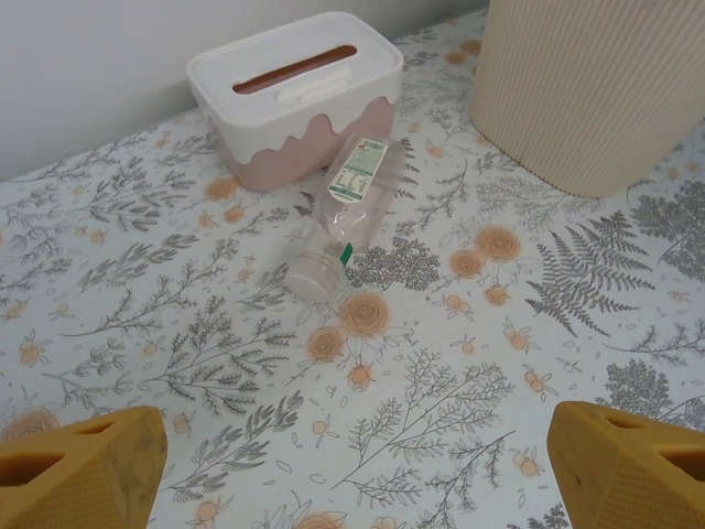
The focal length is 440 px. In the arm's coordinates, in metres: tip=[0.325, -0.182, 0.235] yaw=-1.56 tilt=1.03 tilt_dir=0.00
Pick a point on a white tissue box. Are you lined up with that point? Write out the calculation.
White tissue box: at (292, 94)
Going straight down, the gripper lands at: (352, 511)
Offset right in the image ~ -0.051 m
Offset up in the image ~ 0.318 m
Image right, in the arm's axes = (cos(yaw), sin(yaw)) = (cos(-1.56), sin(-1.56)) = (0.011, -1.000)
Image up, in the arm's axes = (-sin(yaw), cos(yaw)) = (1.000, 0.011)
Move = offset right * image right + offset up * image up = -0.051 * (0.011, -1.000) + 0.318 * (1.000, 0.011) = (0.317, 0.054) m
Target = tip + move = (0.325, -0.182) + (0.317, 0.054) = (0.642, -0.128) m
Distance to move = sqrt(0.317**2 + 0.054**2) = 0.322 m
Lined up (within 0.02 m)? 0.322 >= 0.02, so no
